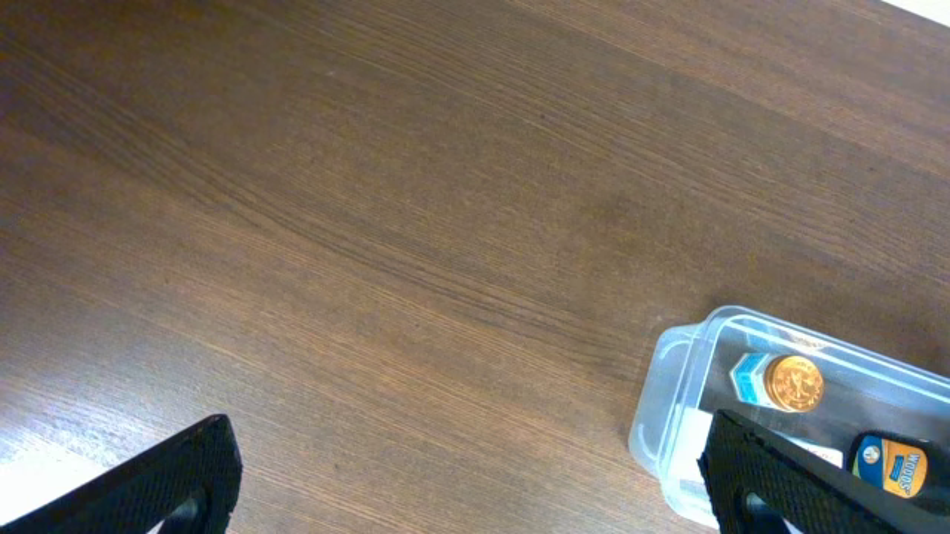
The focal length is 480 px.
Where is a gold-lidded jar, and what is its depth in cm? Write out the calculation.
Pixel: (793, 377)
Endpoints: (765, 383), (823, 383)
Span in the image = 823 - 765 = 58 px
True span ≈ 4.2 cm
Distance from the camera = focal length * true span / span in the image = 480 * 4.2 / 58 = 34.8 cm
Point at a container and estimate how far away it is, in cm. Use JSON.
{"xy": [885, 398], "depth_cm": 39.7}
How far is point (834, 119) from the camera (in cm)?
43.2
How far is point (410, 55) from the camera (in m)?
0.42
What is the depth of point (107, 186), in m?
0.40
